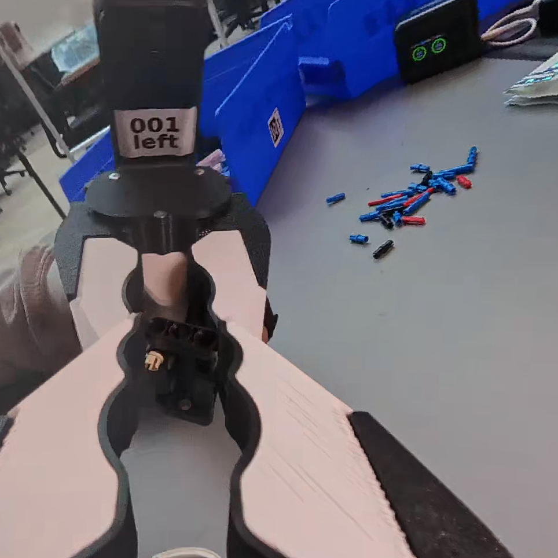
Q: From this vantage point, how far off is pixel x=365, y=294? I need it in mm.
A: It's 330 millimeters away.
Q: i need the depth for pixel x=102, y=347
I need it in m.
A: 0.108 meters from the camera.
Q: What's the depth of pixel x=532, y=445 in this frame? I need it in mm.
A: Its depth is about 210 millimeters.
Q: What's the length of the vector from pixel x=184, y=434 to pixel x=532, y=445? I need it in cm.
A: Looks like 17.8 centimeters.
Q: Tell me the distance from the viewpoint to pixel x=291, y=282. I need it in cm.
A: Looks like 37.1 centimeters.
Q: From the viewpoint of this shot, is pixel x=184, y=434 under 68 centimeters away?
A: yes
